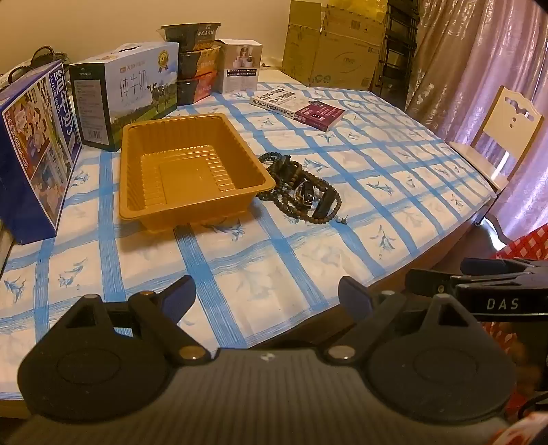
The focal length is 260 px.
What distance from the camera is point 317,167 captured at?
0.526 metres

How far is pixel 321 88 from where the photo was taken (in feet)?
3.381

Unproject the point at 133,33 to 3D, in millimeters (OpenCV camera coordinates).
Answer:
(-663, -910, 889)

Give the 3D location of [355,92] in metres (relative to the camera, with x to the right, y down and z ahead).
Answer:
(0.431, -0.607, 1.087)

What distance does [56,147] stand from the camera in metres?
0.327

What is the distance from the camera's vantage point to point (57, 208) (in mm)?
318

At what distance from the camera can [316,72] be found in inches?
38.60

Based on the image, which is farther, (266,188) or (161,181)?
(161,181)

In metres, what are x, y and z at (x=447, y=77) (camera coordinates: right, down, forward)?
(1.364, -1.053, 1.346)

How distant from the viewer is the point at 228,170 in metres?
0.461

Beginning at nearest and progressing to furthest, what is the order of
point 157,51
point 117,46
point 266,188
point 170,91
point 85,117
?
point 266,188, point 85,117, point 157,51, point 170,91, point 117,46

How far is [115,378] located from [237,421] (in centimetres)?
2.9

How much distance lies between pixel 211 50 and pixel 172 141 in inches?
15.01

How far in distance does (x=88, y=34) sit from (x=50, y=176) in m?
1.068

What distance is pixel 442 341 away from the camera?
50mm

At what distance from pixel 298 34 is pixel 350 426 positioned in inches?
50.10

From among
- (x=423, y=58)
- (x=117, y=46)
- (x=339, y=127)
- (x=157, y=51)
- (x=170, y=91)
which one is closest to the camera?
(x=157, y=51)

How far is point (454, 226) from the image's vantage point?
472mm

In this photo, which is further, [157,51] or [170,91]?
[170,91]

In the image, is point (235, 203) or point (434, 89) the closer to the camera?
point (235, 203)

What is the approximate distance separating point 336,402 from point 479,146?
78.02 inches

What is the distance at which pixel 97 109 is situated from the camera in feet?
1.322

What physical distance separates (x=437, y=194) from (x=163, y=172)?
2.086 feet
